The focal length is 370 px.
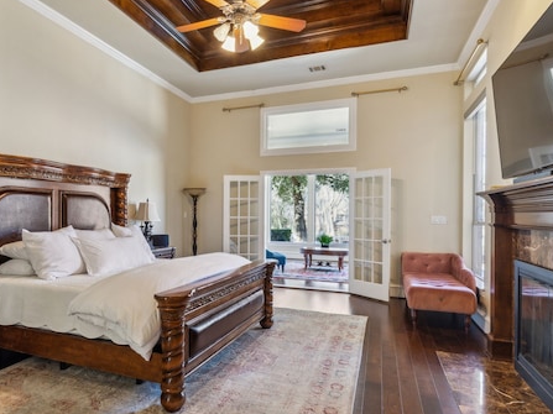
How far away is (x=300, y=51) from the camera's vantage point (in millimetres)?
5262

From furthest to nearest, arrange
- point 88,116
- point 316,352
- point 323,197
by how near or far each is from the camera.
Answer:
point 323,197 > point 88,116 > point 316,352

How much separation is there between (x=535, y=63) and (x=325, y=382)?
2.53 meters

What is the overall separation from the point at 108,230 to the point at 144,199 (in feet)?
5.39

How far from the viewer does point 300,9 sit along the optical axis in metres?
4.75

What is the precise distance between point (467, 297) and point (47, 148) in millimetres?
4876

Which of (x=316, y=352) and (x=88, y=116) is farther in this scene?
(x=88, y=116)

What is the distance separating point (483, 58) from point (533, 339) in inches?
130

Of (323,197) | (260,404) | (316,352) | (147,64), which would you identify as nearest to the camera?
(260,404)

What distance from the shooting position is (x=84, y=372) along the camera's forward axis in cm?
265

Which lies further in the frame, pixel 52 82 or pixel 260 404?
pixel 52 82

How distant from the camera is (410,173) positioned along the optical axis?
5.97 m

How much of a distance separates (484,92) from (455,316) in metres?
2.66

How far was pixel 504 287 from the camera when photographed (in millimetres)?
3468

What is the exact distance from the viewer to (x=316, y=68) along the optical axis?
18.9 feet

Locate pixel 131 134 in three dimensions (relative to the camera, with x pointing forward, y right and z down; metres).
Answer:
(5.21, -2.14, -1.07)

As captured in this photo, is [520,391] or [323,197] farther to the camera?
[323,197]

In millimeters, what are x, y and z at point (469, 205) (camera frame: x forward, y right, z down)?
(5584, 2667, -11)

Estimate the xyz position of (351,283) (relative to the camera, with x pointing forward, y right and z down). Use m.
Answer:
(6.04, 1.16, 1.23)

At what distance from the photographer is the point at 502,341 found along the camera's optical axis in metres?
3.48

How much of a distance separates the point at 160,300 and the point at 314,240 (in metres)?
8.56

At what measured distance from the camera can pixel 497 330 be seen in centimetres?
349

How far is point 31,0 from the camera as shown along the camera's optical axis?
3.53 m
